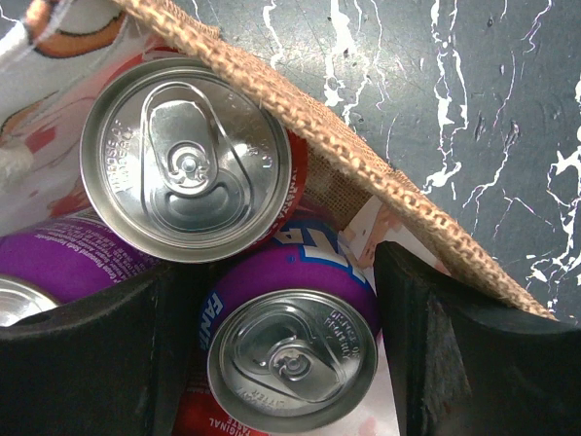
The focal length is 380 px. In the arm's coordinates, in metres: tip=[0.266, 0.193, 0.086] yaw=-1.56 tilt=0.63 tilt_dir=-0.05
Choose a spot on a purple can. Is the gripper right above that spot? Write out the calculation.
Purple can: at (72, 256)
Going straight down, the gripper lands at: (291, 249)
Error right in the image ≈ -0.064 m
Error up in the image ≈ 0.012 m
Image right, in the arm's axes = (cos(yaw), sin(yaw)) = (cos(-1.56), sin(-1.56)) = (0.011, -1.000)
Image up, in the arm's axes = (-sin(yaw), cos(yaw)) = (1.000, 0.011)
Move = error right · image right + error up · image up = -0.064 · (0.011, -1.000) + 0.012 · (1.000, 0.011) = (0.011, 0.064) m
New position = tip + move = (0.266, 0.193) + (0.011, 0.064) = (0.277, 0.257) m
Length of the move = √(0.011² + 0.064²) = 0.065 m
Lined up (within 0.02 m)? 0.065 ≥ 0.02, so no
